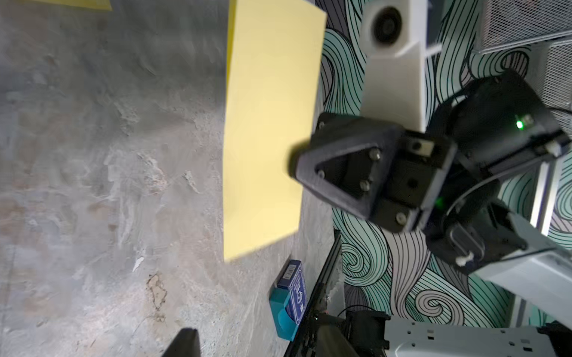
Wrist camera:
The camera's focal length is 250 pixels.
### what depth is the spot at pixel column 120, row 347 at
Tell me briefly.
About 16cm.

### what depth is the spot at pixel column 254, row 340 at
Tell me briefly.
About 32cm.

### what depth is the spot at pixel column 178, row 190 at
Tell me briefly.
About 21cm.

### what depth is the spot at pixel column 308, row 314 at
Tell me briefly.
About 50cm.

### what depth is the spot at pixel column 383, row 284 at
Tell me briefly.
About 79cm.

### what depth is the spot at pixel column 77, row 224 at
Tell me briefly.
About 14cm.

### How far back from the lens is the spot at pixel column 44, row 204? Tell me briefly.
The spot at pixel column 44, row 204 sits about 12cm away.

